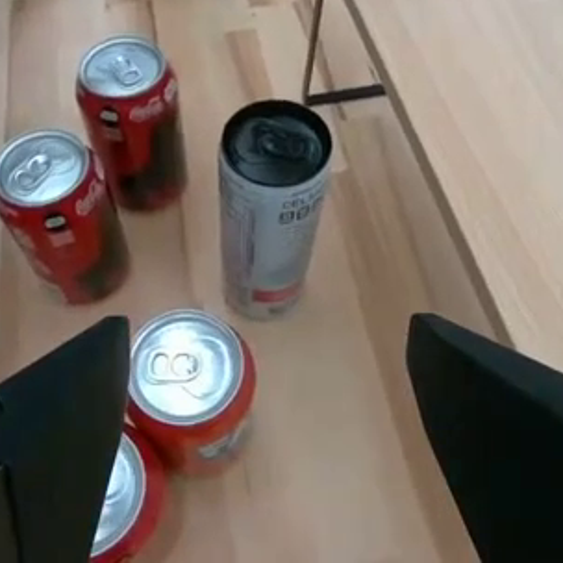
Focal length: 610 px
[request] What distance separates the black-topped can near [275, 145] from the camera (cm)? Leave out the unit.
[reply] 29.9
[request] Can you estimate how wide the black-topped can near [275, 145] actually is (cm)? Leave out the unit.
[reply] 5.2
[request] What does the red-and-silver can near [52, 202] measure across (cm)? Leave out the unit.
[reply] 5.9
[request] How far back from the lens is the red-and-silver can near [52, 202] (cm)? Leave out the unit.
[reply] 32.4
